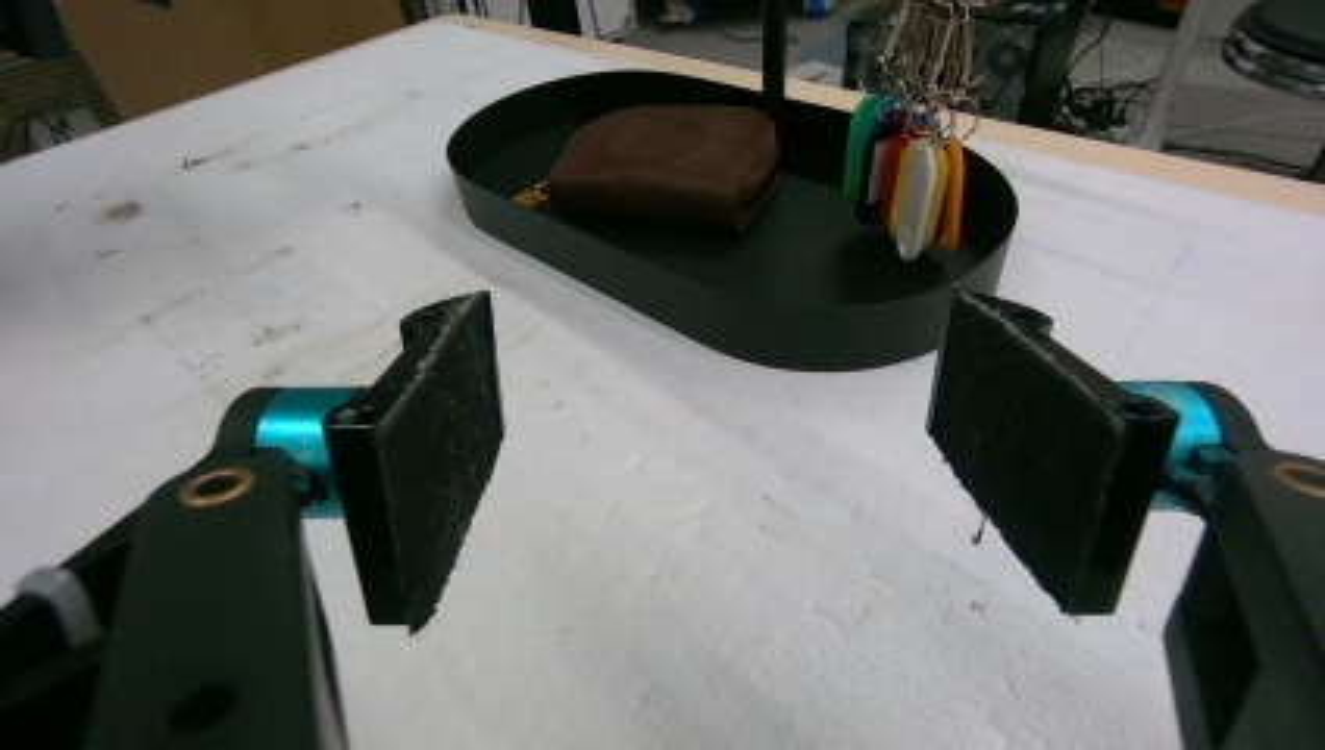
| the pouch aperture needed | 4.2 inches |
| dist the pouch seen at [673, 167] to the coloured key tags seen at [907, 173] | 4.3 inches |
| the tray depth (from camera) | 9.2 inches |
